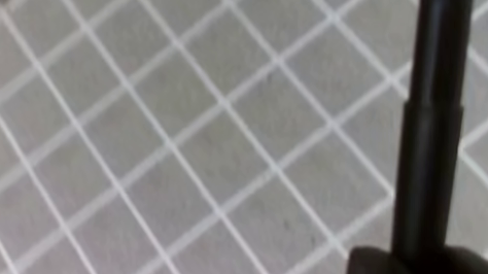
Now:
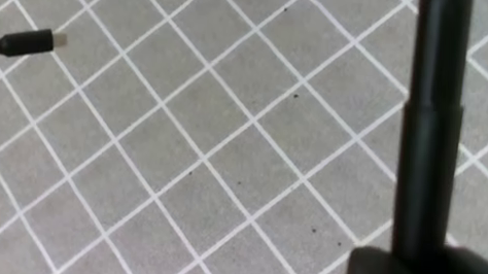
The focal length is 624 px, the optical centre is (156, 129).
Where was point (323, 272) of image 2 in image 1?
[296, 271]
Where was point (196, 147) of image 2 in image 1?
[162, 133]
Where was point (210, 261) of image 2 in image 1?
[177, 258]
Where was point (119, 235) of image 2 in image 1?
[81, 228]
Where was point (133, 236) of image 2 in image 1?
[95, 229]
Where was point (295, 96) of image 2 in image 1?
[269, 77]
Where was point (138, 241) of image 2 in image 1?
[100, 235]
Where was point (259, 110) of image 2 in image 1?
[231, 93]
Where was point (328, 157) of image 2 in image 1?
[304, 145]
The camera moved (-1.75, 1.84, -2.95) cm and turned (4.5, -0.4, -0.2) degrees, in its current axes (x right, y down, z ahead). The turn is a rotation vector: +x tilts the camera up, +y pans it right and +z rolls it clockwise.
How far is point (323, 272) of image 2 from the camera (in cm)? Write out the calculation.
Match in image 1: (296, 271)
Lens distortion: small
Corrected for the turn = (296, 271) rotated by (-4.5, 0.4, 0.2) degrees = (303, 324)
Parallax in y = 324 - 272 = 52 px
Pixels from centre = 324 - 129 = 195 px
Depth = (focal length · move down - pixels from centre · move ahead) / parallax = (624 · 1.84 - 195 · (-2.95)) / 52 = (1148.16 - (-575.25)) / 52 = 1723.41 / 52 = 33.1 cm
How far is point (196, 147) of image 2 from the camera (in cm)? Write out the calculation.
Match in image 1: (162, 133)
Lens distortion: small
Corrected for the turn = (162, 133) rotated by (-4.5, 0.4, 0.2) degrees = (166, 182)
Parallax in y = 182 - 147 = 35 px
Pixels from centre = 182 - 129 = 53 px
Depth = (focal length · move down - pixels from centre · move ahead) / parallax = (624 · 1.84 - 53 · (-2.95)) / 35 = (1148.16 - (-156.35)) / 35 = 1304.51 / 35 = 37.3 cm
